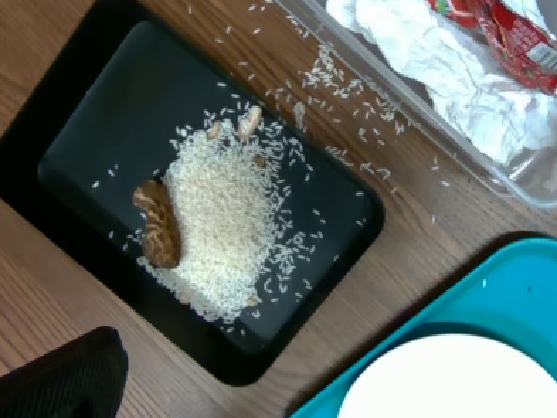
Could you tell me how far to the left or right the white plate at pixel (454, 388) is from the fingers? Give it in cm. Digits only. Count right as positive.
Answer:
8.3
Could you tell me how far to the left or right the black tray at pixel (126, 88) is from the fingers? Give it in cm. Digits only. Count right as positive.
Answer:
-18.2
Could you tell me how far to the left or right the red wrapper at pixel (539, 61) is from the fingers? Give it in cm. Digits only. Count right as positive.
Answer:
12.4
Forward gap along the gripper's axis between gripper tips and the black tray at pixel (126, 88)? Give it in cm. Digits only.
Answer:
30.3
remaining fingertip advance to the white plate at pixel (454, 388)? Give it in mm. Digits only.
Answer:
186
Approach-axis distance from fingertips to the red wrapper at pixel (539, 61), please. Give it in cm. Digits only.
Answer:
23.7
